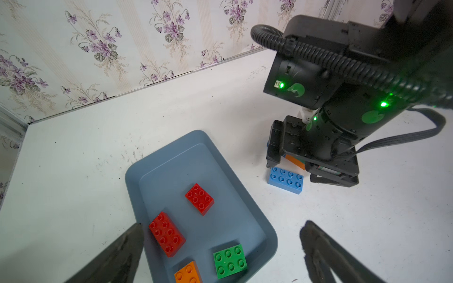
My fingers vs the blue square brick at 283,179: how far apart, left to right? A rough figure will do. Don't use digits.
Answer:
right by twelve centimetres
Work out where to send the fingers, relative to themselves, to reach the green brick at 230,261. A rough figure will do. Don't use digits.
Answer:
right by one centimetre, down by eighteen centimetres and forward by eight centimetres
In this image, is the orange brick at 189,271 less than 50 centimetres from the tips of the fingers? (Y/N)
Answer:
Y
How much further along its pointing direction must the tool tip go to reach the level of the blue square brick at 283,179? A rough figure will do. Don't use digits.
Answer:
eighteen centimetres
